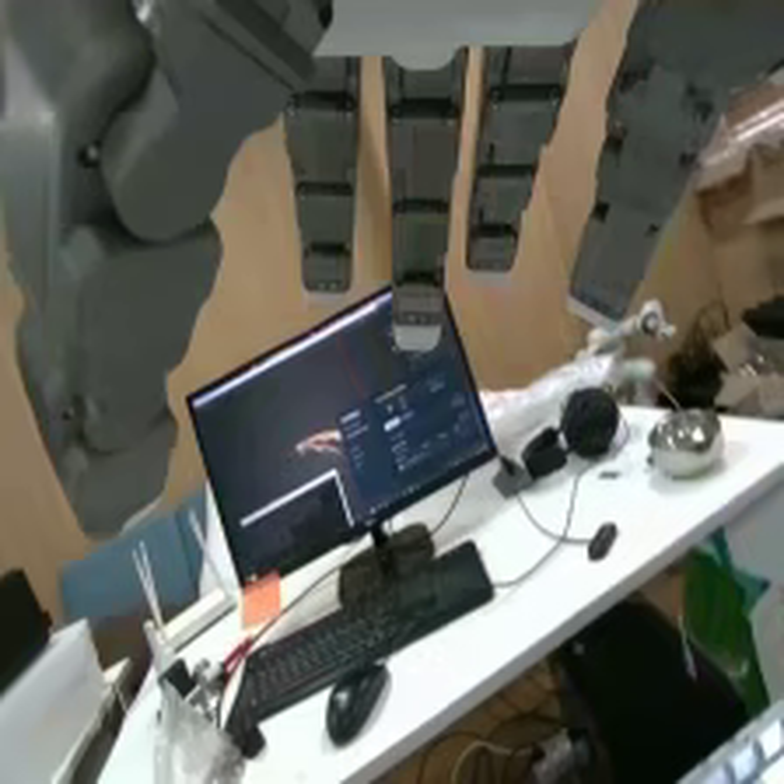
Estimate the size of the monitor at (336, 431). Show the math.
Real size ~ 53.8 cm
Edge pixels: (218, 496), (467, 360)
Size in the image = sqrt((467 - 218)**2 + (496 - 360)**2) = 284 px
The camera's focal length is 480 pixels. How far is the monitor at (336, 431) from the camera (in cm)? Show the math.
Depth = focal length * real size / size in the image = 480 * 53.8 / 284 = 90.9 cm
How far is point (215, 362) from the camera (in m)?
2.56
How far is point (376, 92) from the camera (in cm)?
254.8
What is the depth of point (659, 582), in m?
1.78
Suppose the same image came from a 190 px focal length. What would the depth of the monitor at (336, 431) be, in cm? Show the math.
Depth = focal length * real size / size in the image = 190 * 53.8 / 284 = 36.0 cm
